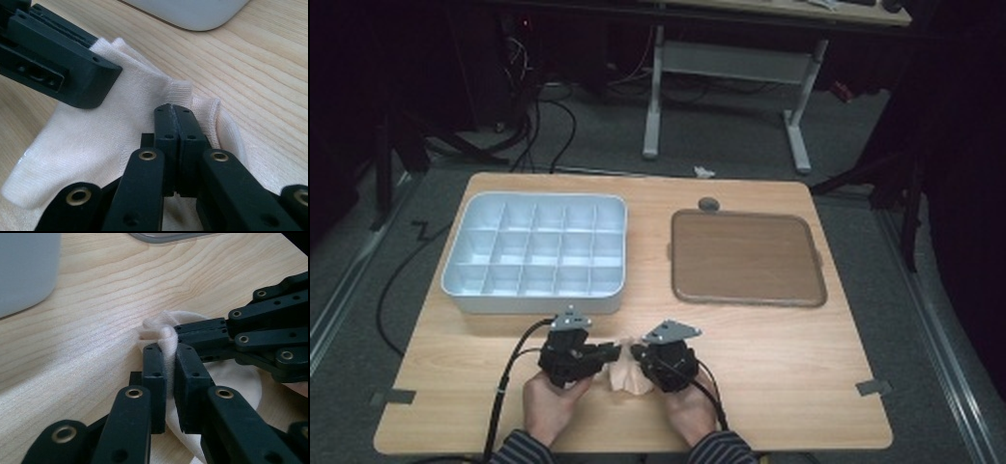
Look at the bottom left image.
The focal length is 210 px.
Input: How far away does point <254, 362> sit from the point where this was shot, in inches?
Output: Close to 5 in.
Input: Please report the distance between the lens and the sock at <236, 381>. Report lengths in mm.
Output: 162 mm.
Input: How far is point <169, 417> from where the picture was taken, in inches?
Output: Somewhere near 4 in.
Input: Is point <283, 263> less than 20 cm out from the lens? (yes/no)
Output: No.
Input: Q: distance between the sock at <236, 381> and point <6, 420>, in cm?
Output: Estimated: 15 cm.
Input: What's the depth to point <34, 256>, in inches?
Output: Roughly 4 in.
